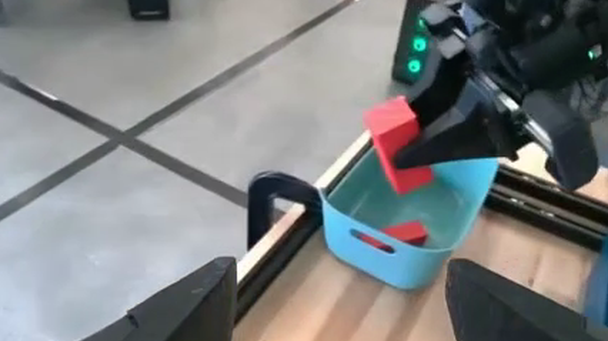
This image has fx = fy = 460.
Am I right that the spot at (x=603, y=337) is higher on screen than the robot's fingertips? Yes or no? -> No.
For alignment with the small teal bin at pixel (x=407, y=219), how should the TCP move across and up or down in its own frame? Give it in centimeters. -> 10.4 centimetres right, 15.0 centimetres down.
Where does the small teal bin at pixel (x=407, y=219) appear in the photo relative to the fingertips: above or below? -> Above.
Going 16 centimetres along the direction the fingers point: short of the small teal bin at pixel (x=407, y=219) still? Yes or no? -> Yes.
